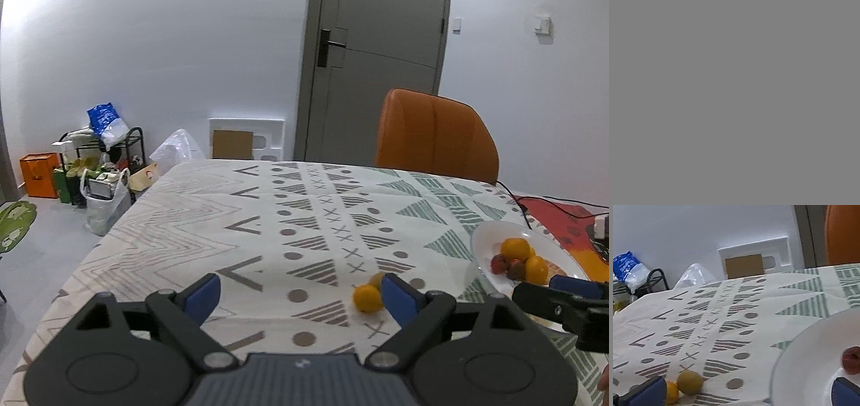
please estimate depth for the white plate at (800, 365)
approx. 0.8 ft
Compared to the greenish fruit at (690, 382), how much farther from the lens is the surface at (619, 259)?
approx. 5.3 ft
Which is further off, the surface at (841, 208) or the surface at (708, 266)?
the surface at (708, 266)
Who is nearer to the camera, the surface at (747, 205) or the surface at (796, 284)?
the surface at (796, 284)
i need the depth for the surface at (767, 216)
approx. 5.4 ft
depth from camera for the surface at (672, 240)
approx. 6.2 ft
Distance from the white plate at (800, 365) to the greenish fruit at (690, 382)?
approx. 0.4 ft
